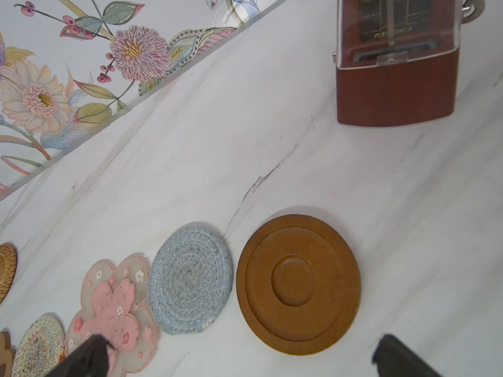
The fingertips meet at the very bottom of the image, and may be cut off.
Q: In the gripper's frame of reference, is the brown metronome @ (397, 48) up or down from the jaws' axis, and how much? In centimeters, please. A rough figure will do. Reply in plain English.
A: The up/down offset of the brown metronome @ (397, 48) from the tool axis, in the gripper's frame, is 9 cm up.
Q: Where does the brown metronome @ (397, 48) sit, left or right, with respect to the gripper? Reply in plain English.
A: With the gripper as reference, the brown metronome @ (397, 48) sits to the right.
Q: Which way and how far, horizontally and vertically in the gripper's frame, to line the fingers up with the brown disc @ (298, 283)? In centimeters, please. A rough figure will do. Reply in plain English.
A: Aligning the claw with the brown disc @ (298, 283) in gripper coordinates takes 5 cm to the right and 8 cm down.
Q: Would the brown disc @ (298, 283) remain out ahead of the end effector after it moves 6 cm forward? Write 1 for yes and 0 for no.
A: 1
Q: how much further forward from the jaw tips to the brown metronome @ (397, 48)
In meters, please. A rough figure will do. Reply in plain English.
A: Along where the gripper points, the separation between its tips and the brown metronome @ (397, 48) is 0.16 m.
